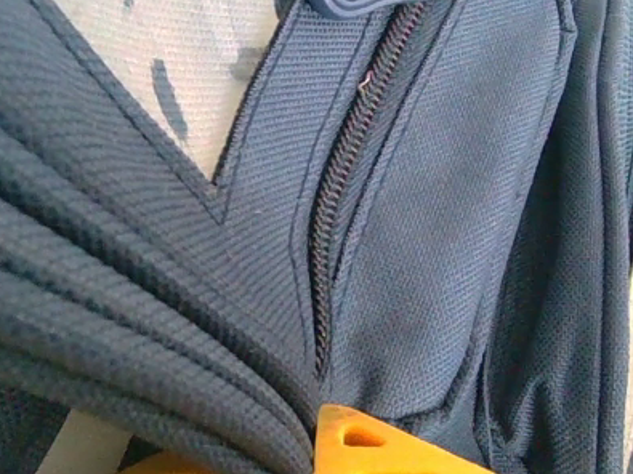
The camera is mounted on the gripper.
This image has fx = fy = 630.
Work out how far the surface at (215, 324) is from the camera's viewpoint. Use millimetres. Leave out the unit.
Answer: 70
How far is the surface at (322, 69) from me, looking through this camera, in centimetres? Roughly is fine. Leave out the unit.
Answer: 11
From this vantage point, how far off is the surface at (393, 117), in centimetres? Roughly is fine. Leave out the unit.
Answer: 12
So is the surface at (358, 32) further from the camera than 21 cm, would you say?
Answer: No.
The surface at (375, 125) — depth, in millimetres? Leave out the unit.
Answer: 119
